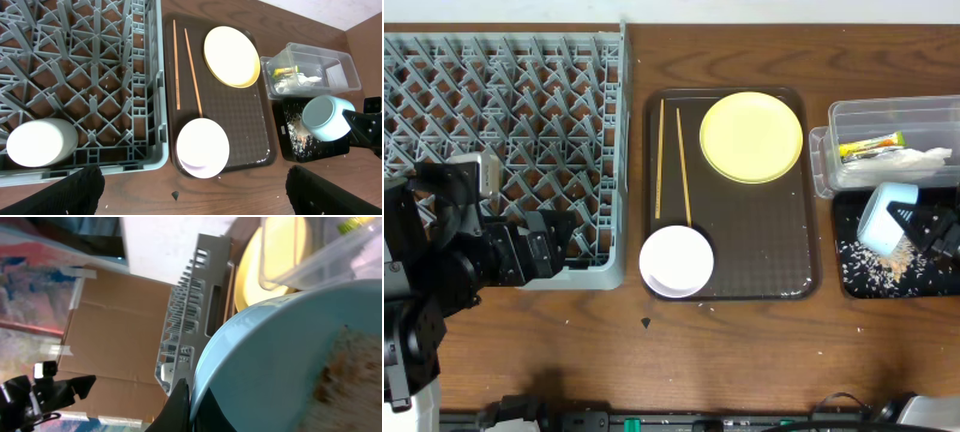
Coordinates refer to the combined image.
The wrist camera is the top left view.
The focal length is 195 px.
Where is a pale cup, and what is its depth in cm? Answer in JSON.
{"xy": [39, 142], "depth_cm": 23.8}
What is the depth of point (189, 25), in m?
0.51
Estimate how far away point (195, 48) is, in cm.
50.6
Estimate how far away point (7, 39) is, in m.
0.33
